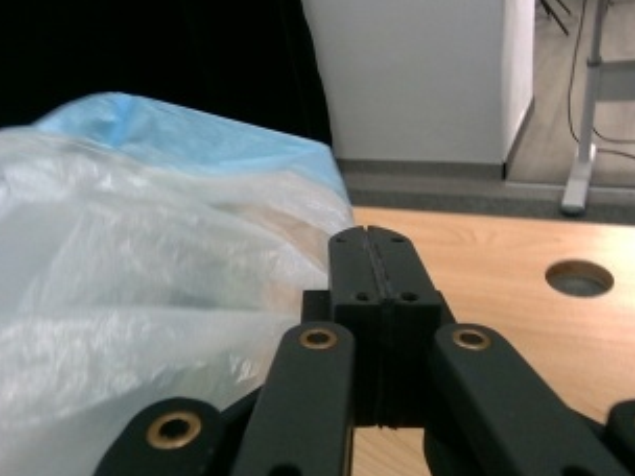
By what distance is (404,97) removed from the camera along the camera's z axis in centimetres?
176.5

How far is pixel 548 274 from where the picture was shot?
1.234 feet

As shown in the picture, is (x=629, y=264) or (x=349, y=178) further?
(x=349, y=178)

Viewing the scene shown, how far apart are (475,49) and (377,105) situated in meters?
0.42

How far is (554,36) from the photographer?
3293mm

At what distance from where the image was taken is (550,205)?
60.29 inches

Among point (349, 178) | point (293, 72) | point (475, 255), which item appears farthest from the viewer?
point (349, 178)

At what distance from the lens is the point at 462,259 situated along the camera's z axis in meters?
0.41

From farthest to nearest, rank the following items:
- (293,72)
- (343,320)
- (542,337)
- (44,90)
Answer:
(293,72) → (44,90) → (542,337) → (343,320)

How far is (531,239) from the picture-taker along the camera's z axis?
41.9 cm

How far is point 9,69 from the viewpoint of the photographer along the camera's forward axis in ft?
3.58

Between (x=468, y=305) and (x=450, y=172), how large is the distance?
5.086 ft

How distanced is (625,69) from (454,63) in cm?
54.9

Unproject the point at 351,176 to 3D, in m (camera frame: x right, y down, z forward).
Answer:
(0.154, -0.272, 2.008)

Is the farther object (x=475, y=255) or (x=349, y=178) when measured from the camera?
(x=349, y=178)

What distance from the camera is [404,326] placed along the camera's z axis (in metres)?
0.08

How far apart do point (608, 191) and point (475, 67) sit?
0.63 m

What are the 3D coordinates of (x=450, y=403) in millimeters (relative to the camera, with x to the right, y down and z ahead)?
(19, 24, 64)

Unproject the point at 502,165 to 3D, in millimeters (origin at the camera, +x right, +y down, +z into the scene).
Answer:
(708, -275, 1719)

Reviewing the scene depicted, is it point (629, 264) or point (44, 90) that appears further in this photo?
point (44, 90)

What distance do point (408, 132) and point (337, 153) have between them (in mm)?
333

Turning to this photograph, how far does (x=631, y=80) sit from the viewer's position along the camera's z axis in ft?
4.83

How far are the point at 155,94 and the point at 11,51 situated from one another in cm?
42.7
